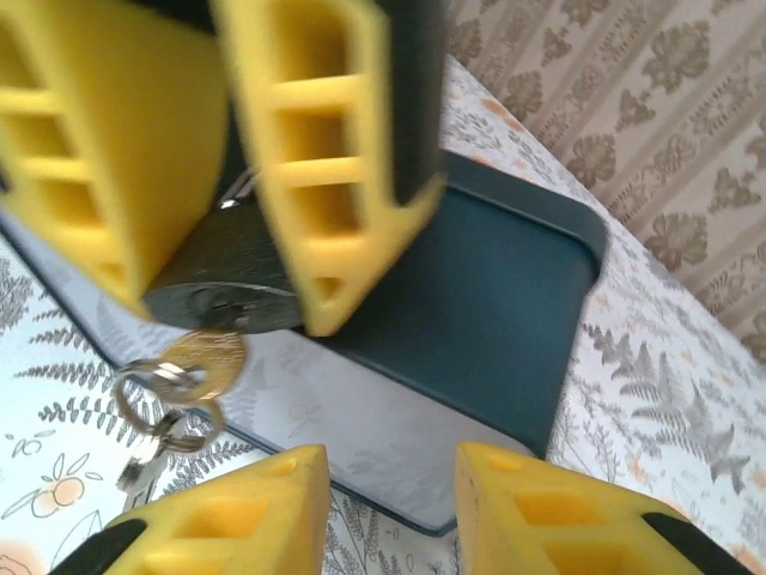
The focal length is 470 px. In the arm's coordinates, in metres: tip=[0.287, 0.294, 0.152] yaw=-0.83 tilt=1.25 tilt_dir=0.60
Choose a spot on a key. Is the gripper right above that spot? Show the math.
Key: pixel (206, 359)
Spot straight below the gripper: below the picture
Offset right in the picture ≈ -0.039 m
Offset up in the picture ≈ 0.006 m
Picture right, in the arm's axes = (cos(yaw), sin(yaw)) = (cos(-0.83), sin(-0.83)) = (0.675, -0.738)
Picture up, in the arm's axes = (-sin(yaw), cos(yaw)) = (0.738, 0.675)
Move = offset right × picture right + offset up × picture up = -0.039 × (0.675, -0.738) + 0.006 × (0.738, 0.675) = (-0.022, 0.033) m
Goal = tip + move = (0.287, 0.294) + (-0.022, 0.033) = (0.265, 0.327) m
Distance to move = √((-0.022)² + 0.033²) = 0.040 m
Lined up (within 0.02 m)? 0.040 ≥ 0.02, so no
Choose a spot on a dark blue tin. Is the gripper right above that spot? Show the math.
Dark blue tin: pixel (479, 300)
Spot straight below the gripper: below the picture
Offset right in the picture ≈ 0.016 m
Offset up in the picture ≈ 0.035 m
Picture right, in the arm's axes = (cos(yaw), sin(yaw)) = (cos(-0.83), sin(-0.83)) = (0.675, -0.738)
Picture up, in the arm's axes = (-sin(yaw), cos(yaw)) = (0.738, 0.675)
Move = offset right × picture right + offset up × picture up = 0.016 × (0.675, -0.738) + 0.035 × (0.738, 0.675) = (0.037, 0.012) m
Goal = tip + move = (0.287, 0.294) + (0.037, 0.012) = (0.324, 0.306) m
Distance to move = √(0.037² + 0.012²) = 0.039 m
Lined up (within 0.02 m)? 0.039 ≥ 0.02, so no
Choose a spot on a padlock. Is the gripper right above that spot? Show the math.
Padlock: pixel (228, 270)
Spot straight below the gripper: below the picture
Offset right in the picture ≈ -0.041 m
Offset up in the picture ≈ 0.021 m
Picture right, in the arm's axes = (cos(yaw), sin(yaw)) = (cos(-0.83), sin(-0.83)) = (0.675, -0.738)
Picture up, in the arm's axes = (-sin(yaw), cos(yaw)) = (0.738, 0.675)
Move = offset right × picture right + offset up × picture up = -0.041 × (0.675, -0.738) + 0.021 × (0.738, 0.675) = (-0.012, 0.044) m
Goal = tip + move = (0.287, 0.294) + (-0.012, 0.044) = (0.275, 0.338) m
Distance to move = √((-0.012)² + 0.044²) = 0.046 m
Lined up (within 0.02 m)? 0.046 ≥ 0.02, so no
